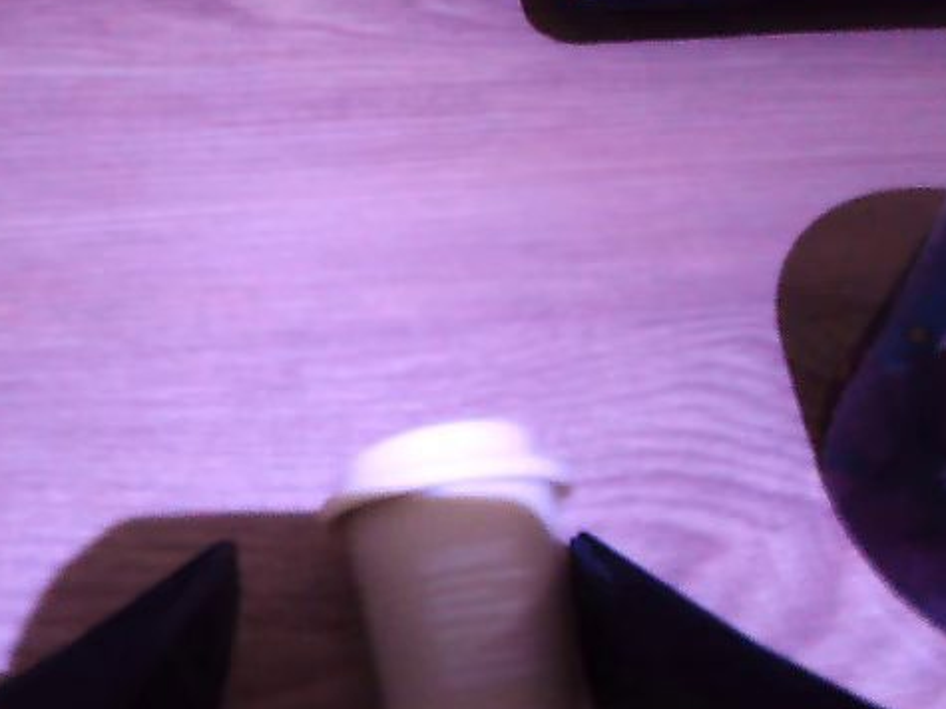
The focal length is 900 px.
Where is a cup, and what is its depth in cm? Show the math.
Pixel: (445, 508)
Endpoints: (365, 619), (567, 585)
Size in pixels = √((567 − 365)² + (619 − 585)²) = 205 px
True size ≈ 2.7 cm
Distance = focal length × true size / size in pixels = 900 × 2.7 / 205 = 11.9 cm
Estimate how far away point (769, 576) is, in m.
0.146
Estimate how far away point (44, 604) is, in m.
0.141
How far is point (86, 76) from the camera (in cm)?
20.8
